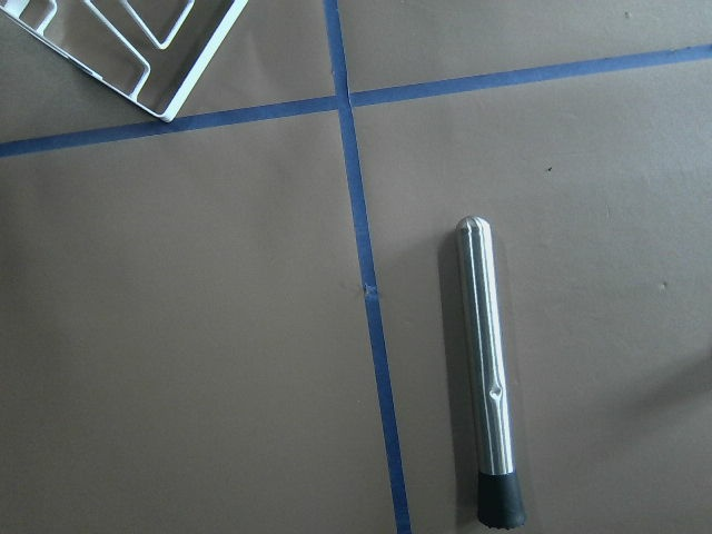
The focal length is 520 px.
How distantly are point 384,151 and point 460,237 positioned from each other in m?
0.080

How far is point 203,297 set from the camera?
363 mm

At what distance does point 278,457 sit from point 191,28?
0.306 meters

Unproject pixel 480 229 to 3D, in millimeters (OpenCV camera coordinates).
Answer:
(83, -27, 348)

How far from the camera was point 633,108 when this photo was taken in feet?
1.192

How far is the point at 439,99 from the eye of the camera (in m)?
0.362

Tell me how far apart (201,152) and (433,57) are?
6.89 inches

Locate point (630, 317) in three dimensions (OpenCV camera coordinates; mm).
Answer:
(194, 34, 366)

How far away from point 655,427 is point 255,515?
29.1 cm

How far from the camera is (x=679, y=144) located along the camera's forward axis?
0.364m

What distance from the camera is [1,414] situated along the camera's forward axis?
0.363 meters

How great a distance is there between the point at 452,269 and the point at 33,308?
29.5 centimetres

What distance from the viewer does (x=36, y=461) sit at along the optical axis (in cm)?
36.4

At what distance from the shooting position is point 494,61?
0.362m

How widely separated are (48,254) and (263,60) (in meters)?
0.202

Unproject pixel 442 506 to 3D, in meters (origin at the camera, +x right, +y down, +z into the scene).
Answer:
(0.061, 0.168, 0.367)

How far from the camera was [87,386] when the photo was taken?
0.363 metres

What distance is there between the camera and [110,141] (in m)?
0.361
